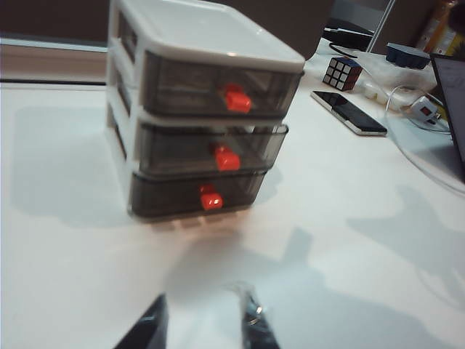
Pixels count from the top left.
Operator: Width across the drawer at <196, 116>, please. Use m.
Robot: 0.038
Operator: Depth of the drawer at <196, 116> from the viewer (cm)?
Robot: 25.2
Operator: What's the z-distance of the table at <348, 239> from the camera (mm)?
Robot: 356
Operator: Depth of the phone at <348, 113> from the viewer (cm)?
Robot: 64.8
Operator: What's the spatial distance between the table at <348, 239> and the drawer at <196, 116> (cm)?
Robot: 21.5
